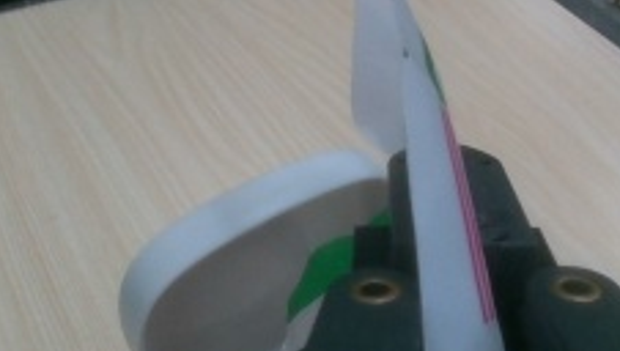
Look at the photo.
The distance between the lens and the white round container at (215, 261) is 12.6 centimetres.
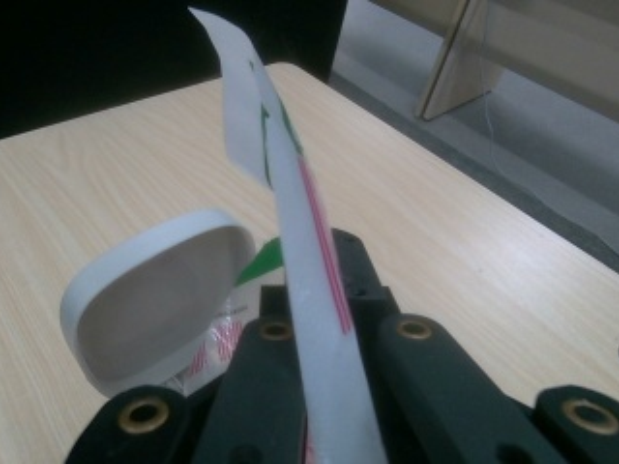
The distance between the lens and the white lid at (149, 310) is 14.4 centimetres.
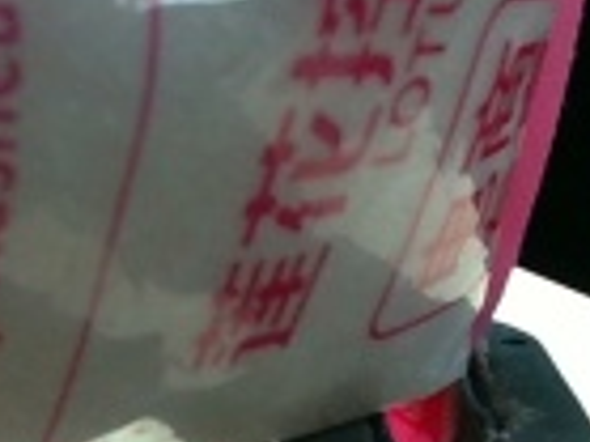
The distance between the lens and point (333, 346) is 7.9 centimetres.
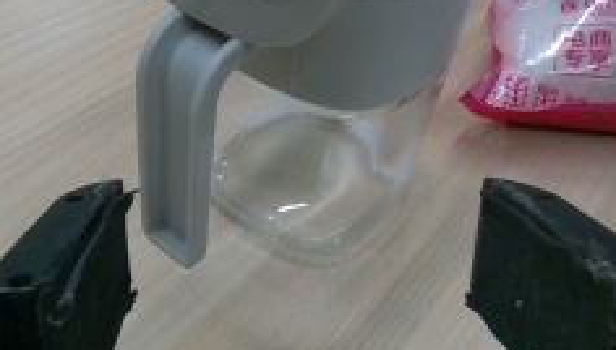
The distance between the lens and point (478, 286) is 10.3 centimetres.
